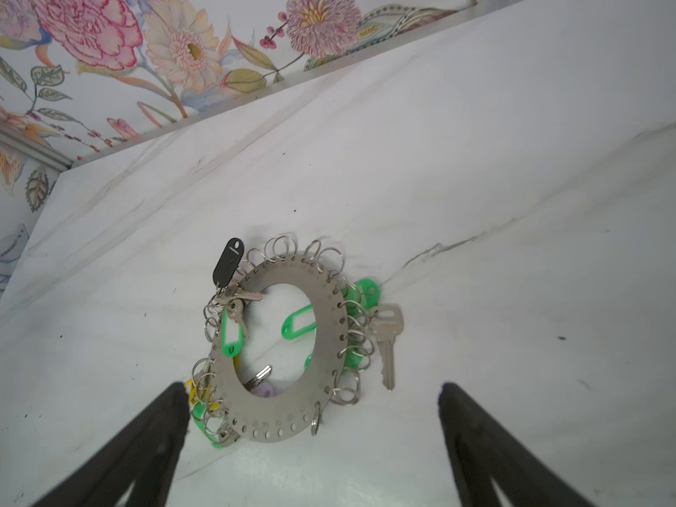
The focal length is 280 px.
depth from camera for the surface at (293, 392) 213 millimeters
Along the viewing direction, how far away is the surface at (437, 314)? 206 millimeters
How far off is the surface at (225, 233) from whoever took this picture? 315 millimeters
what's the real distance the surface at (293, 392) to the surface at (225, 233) 183 millimeters
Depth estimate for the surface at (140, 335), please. 317 millimeters
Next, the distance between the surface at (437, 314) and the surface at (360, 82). 240 millimeters
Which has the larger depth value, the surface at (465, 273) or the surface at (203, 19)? the surface at (203, 19)
